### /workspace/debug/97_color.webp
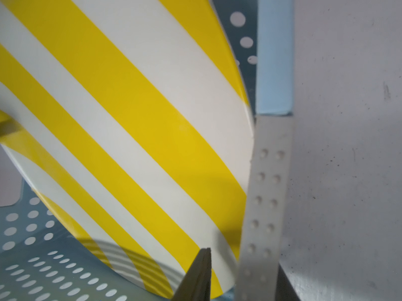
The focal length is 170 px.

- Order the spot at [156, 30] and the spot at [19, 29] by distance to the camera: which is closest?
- The nearer one is the spot at [156, 30].
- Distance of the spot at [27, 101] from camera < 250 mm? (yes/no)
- yes
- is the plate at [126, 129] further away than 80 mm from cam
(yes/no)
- yes
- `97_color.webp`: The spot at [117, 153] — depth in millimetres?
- 118 mm or so.
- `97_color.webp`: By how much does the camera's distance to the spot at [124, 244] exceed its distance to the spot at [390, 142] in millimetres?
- It's 66 mm farther away.
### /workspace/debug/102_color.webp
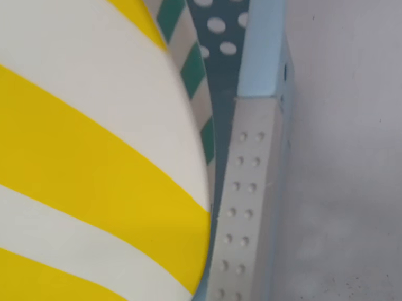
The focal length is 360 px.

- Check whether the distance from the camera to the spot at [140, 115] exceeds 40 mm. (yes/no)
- yes
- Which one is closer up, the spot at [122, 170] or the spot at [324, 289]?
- The spot at [122, 170] sits closer.
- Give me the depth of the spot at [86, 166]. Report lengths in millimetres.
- About 95 mm from the camera.
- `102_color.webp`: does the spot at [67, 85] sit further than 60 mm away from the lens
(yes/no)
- yes
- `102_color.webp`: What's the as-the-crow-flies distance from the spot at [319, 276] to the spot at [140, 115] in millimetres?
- approx 118 mm
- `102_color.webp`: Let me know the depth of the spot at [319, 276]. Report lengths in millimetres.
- 165 mm, roughly.
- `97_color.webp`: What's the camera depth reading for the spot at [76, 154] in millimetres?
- Close to 136 mm.
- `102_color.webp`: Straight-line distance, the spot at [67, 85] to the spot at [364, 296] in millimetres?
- 145 mm or so.
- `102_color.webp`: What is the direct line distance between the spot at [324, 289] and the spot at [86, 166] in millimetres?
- Looks like 121 mm.
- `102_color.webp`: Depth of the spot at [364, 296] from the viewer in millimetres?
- That's 157 mm.
